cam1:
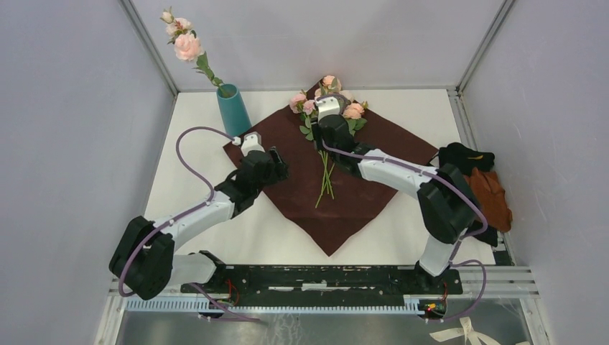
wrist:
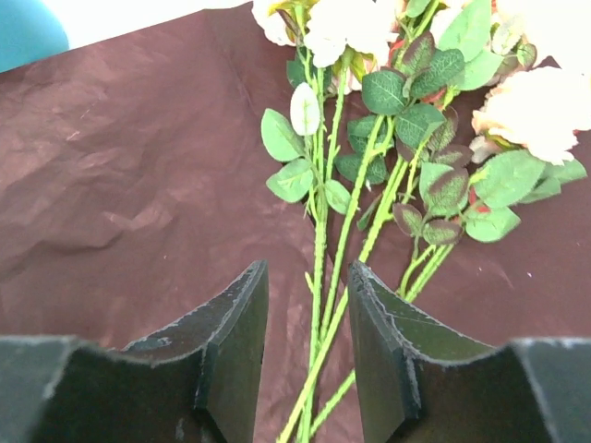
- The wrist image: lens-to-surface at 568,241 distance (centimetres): 29.5
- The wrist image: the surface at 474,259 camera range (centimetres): 29.4
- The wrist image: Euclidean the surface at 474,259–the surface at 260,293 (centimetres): 22.6
